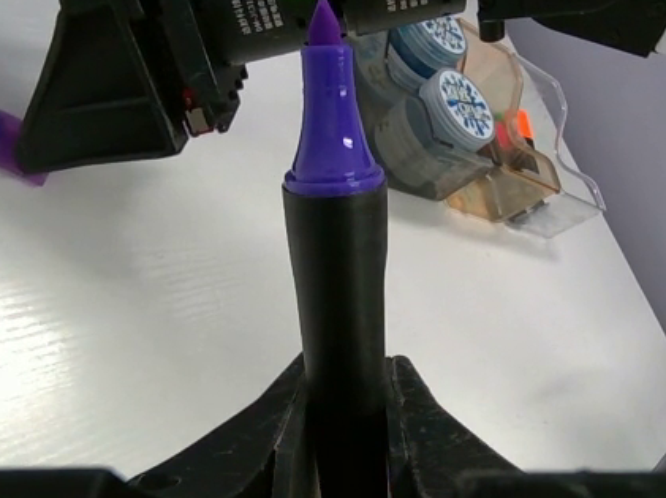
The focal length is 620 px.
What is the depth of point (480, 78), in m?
0.581
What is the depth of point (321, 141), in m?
0.090
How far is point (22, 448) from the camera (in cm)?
23.4
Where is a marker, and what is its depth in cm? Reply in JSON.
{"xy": [334, 182], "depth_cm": 8.9}
